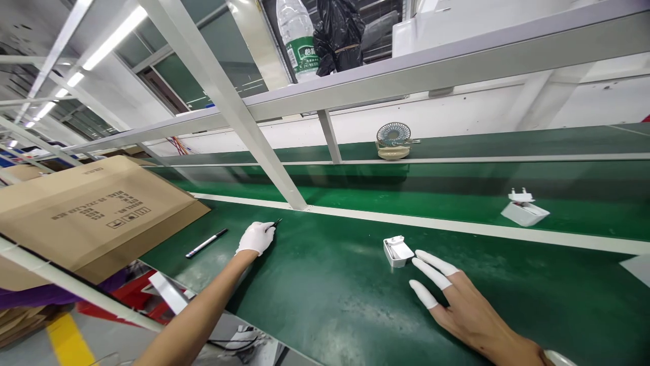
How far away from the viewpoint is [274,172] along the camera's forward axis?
45.4cm

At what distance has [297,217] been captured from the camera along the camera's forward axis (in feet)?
1.859

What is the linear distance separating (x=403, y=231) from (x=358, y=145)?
0.884m

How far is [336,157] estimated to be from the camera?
0.876m

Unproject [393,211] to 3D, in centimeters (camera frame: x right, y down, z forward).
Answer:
(21.2, 11.5, 51.6)

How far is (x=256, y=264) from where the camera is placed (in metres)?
0.427

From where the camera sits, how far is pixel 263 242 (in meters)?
0.442

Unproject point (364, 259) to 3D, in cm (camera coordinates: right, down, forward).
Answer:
(8.6, 23.6, 37.6)

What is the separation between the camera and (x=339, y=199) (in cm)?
61.0

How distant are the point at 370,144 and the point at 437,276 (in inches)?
39.52

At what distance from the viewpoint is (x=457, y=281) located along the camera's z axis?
23.9 centimetres

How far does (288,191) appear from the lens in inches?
19.98

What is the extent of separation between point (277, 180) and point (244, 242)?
0.803 ft

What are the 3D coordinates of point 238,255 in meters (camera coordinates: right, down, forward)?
(-0.224, 0.235, 0.398)

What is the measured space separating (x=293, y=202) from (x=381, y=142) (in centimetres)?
60.4

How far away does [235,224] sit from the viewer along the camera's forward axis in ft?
2.022
